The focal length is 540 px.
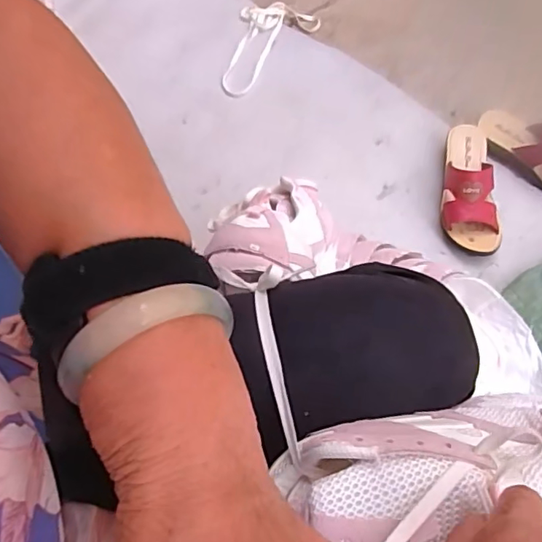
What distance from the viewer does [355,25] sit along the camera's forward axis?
3.574ft

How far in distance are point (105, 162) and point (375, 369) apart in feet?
0.603

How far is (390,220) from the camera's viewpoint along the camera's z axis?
875 mm

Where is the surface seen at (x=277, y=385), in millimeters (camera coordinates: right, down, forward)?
(5, 69, 319)

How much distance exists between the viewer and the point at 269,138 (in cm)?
99.7

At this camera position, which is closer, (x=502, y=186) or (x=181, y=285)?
(x=181, y=285)

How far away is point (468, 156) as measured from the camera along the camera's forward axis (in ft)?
2.839

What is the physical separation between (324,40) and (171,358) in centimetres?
101.9

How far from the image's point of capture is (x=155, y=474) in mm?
173

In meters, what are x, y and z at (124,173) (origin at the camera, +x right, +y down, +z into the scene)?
(-0.054, -0.036, 0.218)

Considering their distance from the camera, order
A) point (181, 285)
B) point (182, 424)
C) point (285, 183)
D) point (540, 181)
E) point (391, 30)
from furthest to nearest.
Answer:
point (391, 30), point (540, 181), point (285, 183), point (181, 285), point (182, 424)

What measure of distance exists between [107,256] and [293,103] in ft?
2.865

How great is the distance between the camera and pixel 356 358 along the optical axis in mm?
314

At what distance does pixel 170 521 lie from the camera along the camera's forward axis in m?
0.166

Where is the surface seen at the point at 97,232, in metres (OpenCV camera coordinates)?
(-0.060, -0.013, 0.203)

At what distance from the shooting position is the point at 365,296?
0.347 m

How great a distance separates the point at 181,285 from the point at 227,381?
0.038m

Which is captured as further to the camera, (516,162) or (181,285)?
(516,162)

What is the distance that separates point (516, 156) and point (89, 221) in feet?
2.698

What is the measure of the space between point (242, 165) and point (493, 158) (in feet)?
1.414

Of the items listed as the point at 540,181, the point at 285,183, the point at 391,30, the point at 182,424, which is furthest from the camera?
the point at 391,30

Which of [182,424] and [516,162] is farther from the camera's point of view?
[516,162]

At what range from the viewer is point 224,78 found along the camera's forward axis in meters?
1.047
